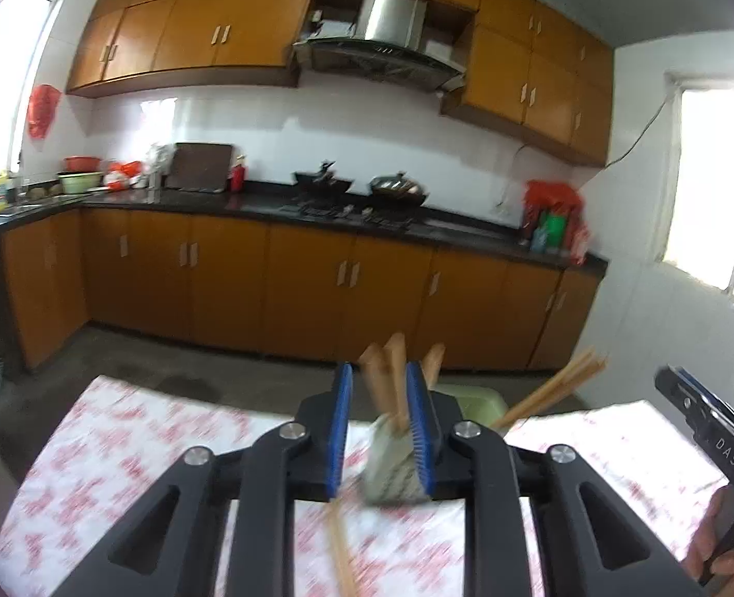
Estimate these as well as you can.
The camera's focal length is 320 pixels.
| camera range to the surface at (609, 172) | 1.502 metres. |
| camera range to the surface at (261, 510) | 0.055 metres. |
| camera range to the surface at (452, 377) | 1.694 metres. |
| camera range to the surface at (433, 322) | 1.553 metres. |
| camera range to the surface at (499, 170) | 1.845 metres. |
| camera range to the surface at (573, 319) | 1.657 metres. |
